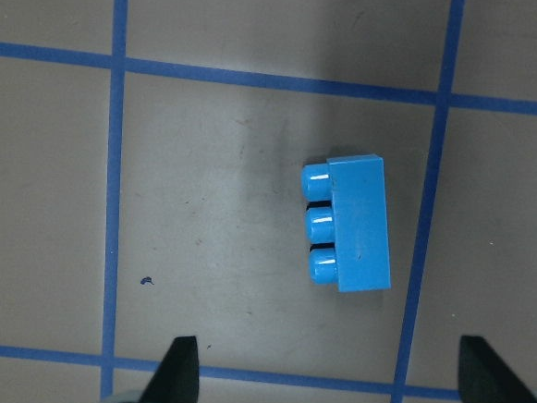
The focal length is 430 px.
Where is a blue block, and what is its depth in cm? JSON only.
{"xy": [349, 182], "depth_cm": 29.5}
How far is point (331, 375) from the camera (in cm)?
35.3
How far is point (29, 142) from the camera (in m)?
0.317
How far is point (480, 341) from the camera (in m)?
0.139
